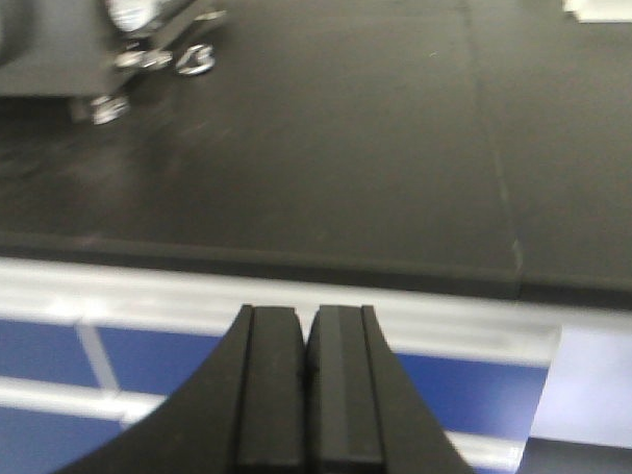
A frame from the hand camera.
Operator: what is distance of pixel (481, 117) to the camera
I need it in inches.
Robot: 19.2
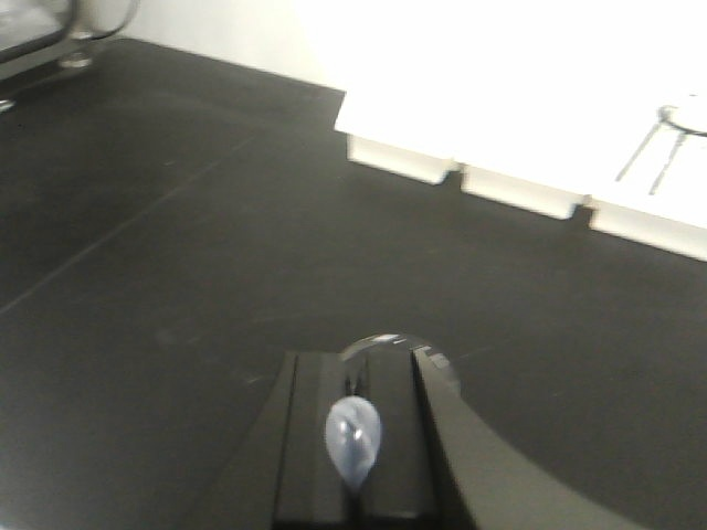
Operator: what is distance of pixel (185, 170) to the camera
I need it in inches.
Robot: 27.7
